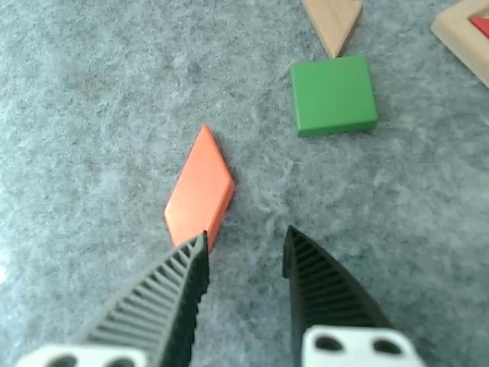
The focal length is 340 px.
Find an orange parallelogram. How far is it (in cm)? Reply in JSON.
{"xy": [201, 189], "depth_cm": 14.4}
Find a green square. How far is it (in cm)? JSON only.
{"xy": [335, 95], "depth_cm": 14.4}
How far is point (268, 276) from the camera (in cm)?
13.9
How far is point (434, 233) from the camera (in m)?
0.13
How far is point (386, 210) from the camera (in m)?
0.14
